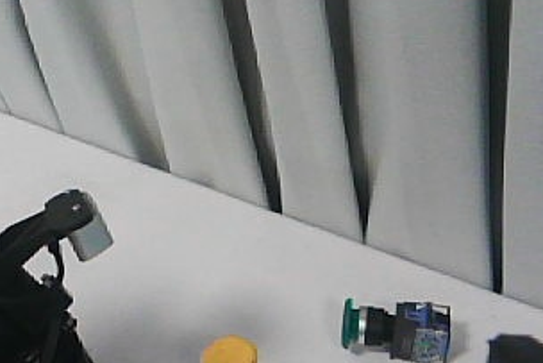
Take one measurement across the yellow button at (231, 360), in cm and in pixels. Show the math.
Physical size ~ 3.5 cm
Edges: (202, 360), (256, 360)
Size in pixels = 256 - 202 = 54 px
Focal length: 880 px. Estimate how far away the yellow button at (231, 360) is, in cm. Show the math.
Distance = focal length * physical size / size in pixels = 880 * 3.5 / 54 = 57.0 cm
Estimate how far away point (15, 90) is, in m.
0.977
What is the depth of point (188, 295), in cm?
74.1
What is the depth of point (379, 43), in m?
0.614
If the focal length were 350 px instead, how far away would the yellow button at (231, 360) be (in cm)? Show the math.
Distance = focal length * physical size / size in pixels = 350 * 3.5 / 54 = 22.7 cm
